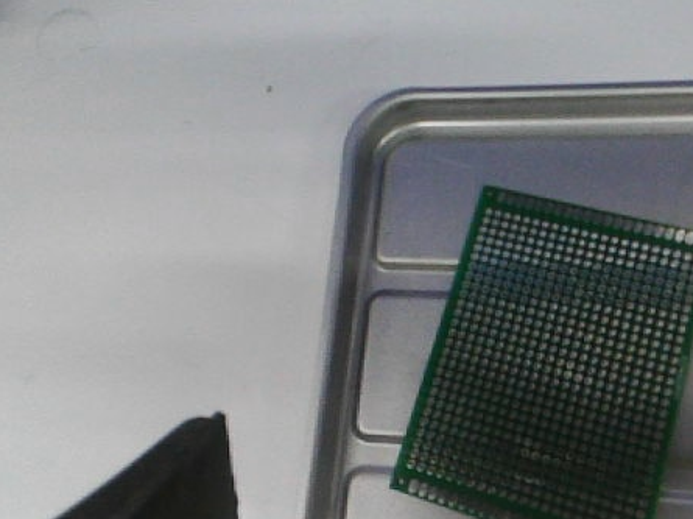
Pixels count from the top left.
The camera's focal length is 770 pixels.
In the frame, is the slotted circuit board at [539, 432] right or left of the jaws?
right

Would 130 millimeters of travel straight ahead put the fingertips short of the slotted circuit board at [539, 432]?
no

